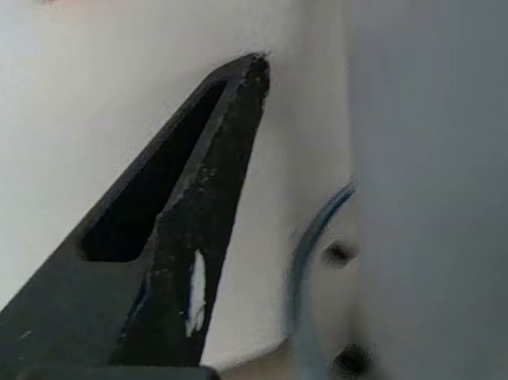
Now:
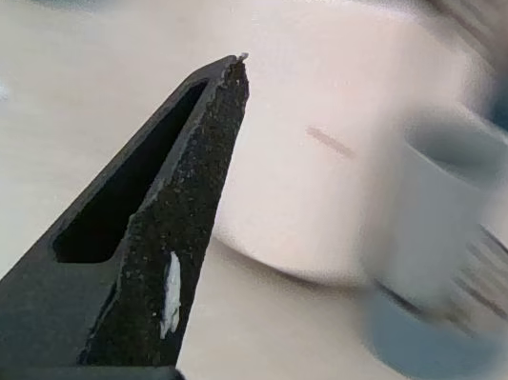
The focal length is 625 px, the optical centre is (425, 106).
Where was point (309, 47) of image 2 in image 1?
out of view
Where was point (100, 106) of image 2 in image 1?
out of view
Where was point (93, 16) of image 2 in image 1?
out of view
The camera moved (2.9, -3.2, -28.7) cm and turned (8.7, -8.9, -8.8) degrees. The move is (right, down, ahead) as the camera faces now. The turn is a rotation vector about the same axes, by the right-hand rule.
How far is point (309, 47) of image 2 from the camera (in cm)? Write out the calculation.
Same point in image 1: out of view, so can't triangulate
Depth: about 38.1 cm
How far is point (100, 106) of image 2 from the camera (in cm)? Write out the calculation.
Same point in image 1: out of view, so can't triangulate
Depth: about 63.6 cm
